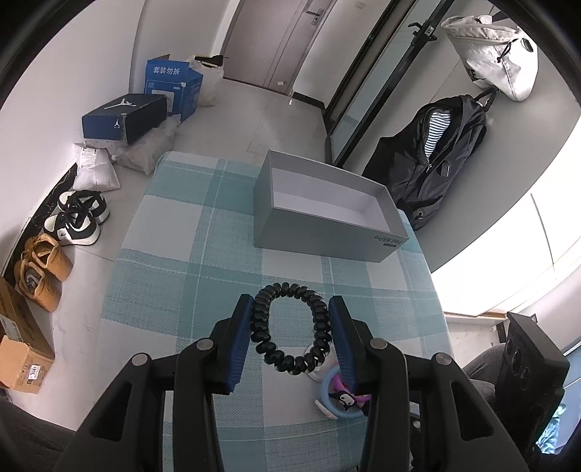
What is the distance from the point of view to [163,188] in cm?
23.0

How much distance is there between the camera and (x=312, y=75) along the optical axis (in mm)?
1763

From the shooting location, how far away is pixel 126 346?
0.432 ft

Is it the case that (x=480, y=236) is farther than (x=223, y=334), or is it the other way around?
(x=480, y=236)

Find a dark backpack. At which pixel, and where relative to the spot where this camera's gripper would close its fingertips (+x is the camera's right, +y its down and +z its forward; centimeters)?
(436, 160), offset (34.5, -24.1, 28.5)

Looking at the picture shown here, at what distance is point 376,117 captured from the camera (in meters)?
0.824

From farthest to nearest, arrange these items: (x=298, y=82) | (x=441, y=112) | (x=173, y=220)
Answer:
(x=298, y=82), (x=441, y=112), (x=173, y=220)

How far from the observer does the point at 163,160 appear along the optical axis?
0.254 meters

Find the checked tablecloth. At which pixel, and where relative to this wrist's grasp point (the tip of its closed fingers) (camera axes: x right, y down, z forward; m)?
(182, 255), offset (-0.103, -0.028, 0.068)

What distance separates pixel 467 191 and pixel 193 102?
4.549 ft

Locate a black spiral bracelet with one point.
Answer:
[262,319]

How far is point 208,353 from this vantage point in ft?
0.229

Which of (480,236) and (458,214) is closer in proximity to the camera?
(480,236)

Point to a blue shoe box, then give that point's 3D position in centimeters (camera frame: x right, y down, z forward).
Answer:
[124,116], at (-58.1, -46.1, 51.6)

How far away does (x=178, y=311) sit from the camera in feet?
0.553

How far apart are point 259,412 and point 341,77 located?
2495 millimetres

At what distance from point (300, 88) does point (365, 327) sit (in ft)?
8.122

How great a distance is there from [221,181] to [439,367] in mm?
285

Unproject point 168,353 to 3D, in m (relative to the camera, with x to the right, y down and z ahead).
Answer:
(-0.097, 0.085, 0.146)

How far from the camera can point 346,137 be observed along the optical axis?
43.91 inches

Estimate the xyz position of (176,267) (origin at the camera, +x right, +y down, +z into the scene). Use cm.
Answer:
(-10.6, 1.8, 18.9)
